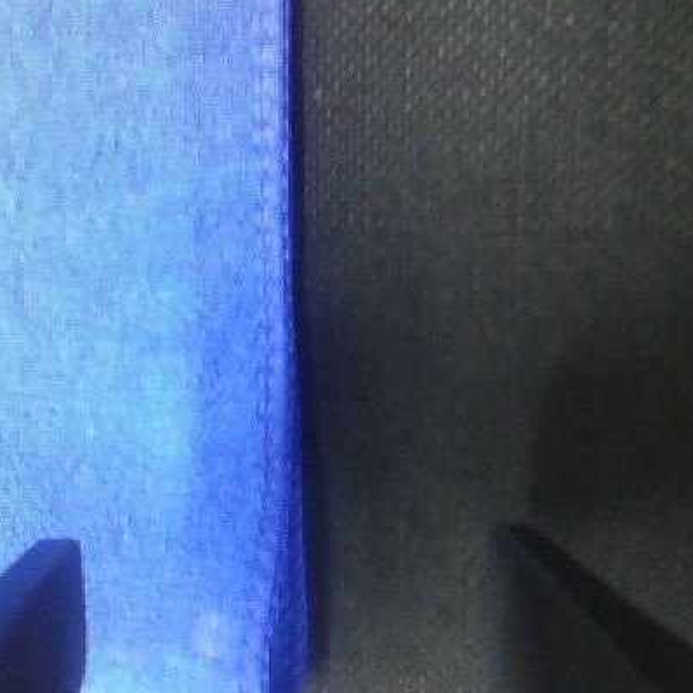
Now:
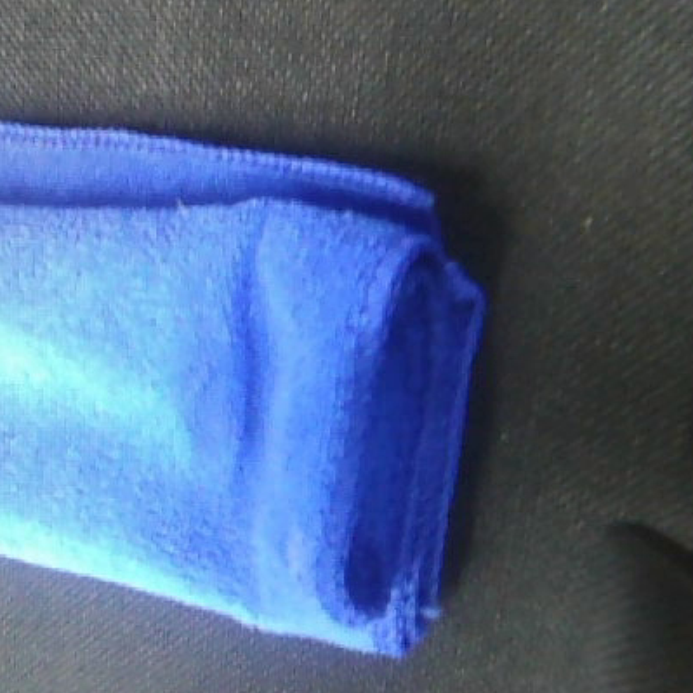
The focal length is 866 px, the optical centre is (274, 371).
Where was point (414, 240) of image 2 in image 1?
moved
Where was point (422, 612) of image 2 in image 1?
moved
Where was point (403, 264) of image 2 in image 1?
moved
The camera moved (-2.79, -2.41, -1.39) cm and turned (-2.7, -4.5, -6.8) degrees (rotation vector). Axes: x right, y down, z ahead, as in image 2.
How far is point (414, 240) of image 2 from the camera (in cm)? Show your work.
Same point in image 1: it moved, so can't triangulate
Depth by eye ≈ 13.6 cm
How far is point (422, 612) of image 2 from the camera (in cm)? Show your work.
Same point in image 1: it moved, so can't triangulate
Depth by eye ≈ 15.7 cm
